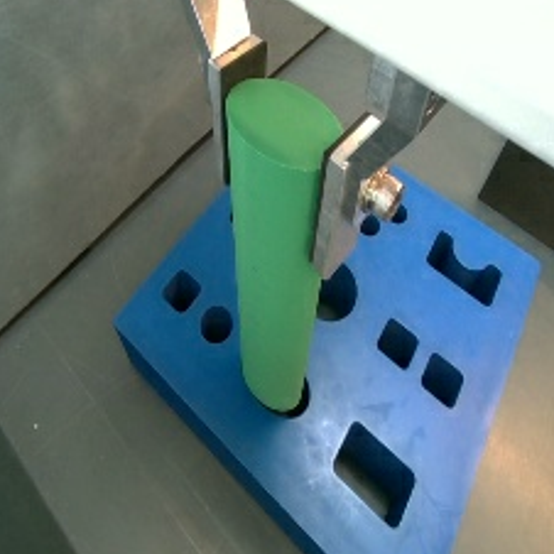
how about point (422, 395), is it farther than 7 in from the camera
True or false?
true
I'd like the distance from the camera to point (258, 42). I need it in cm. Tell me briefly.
The depth of point (258, 42) is 14.3 cm.
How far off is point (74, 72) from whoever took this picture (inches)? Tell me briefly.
Point (74, 72) has a depth from the camera of 12.7 in.
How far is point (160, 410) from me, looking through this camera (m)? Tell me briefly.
The distance from the camera to point (160, 410) is 0.283 m.
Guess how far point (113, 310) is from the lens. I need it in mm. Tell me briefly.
Point (113, 310) lies at roughly 317 mm from the camera.
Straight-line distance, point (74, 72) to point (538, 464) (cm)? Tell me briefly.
Point (74, 72) and point (538, 464) sit about 43.4 cm from each other.
